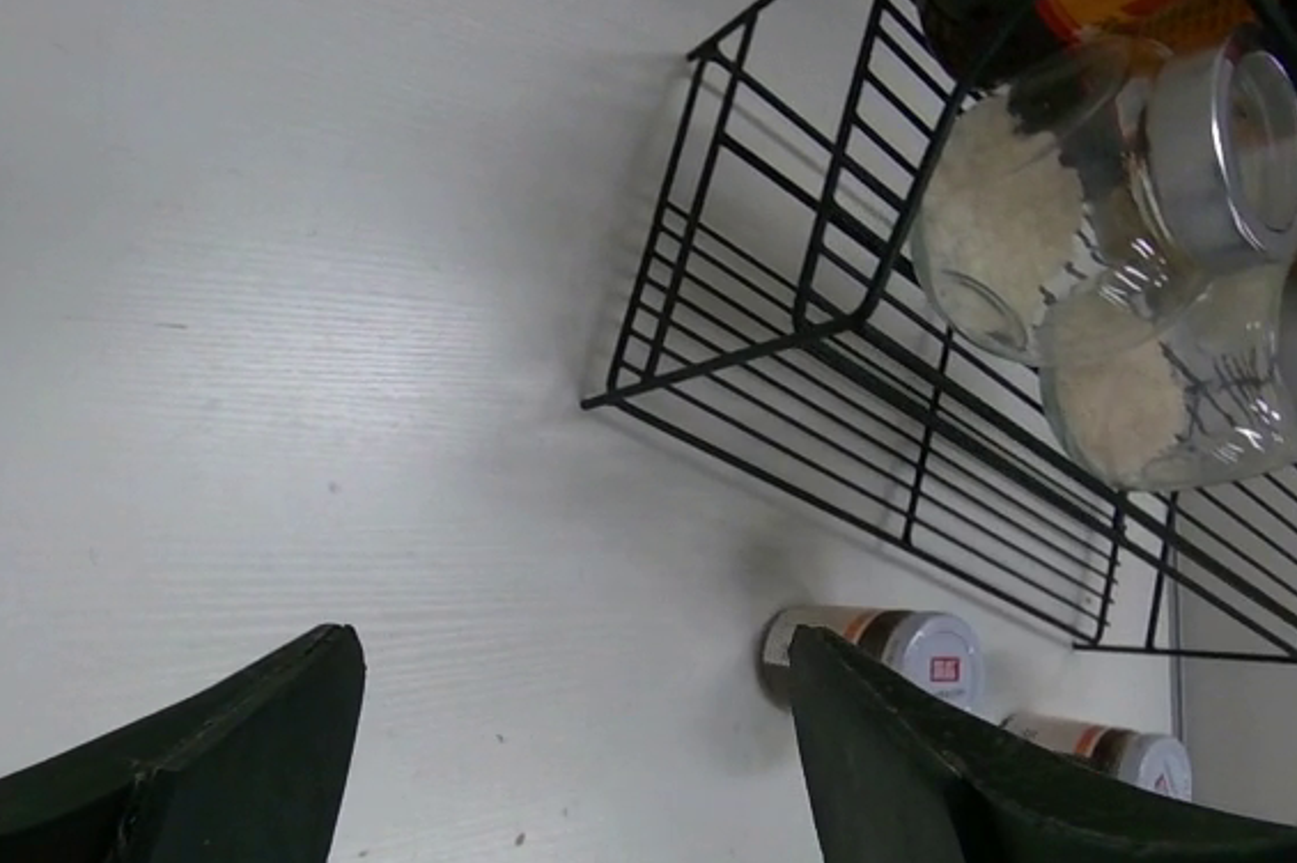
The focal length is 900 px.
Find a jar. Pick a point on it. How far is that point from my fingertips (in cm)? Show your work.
Where the fingertips would meet: pixel (574, 643), depth ≈ 14.9 cm
Jar: pixel (1125, 175), depth ≈ 25.8 cm
Ahead = object depth − fingertip depth = 25.8 − 14.9 = 10.9 cm
Right of the fingertips ≈ 15.6 cm
Down from the fingertips ≈ -12.4 cm
Total distance = √(ahead² + right² + down²) = √(10.9² + 15.6² + (-12.4)²) = 22.7 cm
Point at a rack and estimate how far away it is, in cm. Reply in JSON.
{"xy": [783, 347], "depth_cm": 30.9}
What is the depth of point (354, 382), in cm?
36.3
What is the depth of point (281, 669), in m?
0.119
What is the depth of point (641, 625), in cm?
43.6
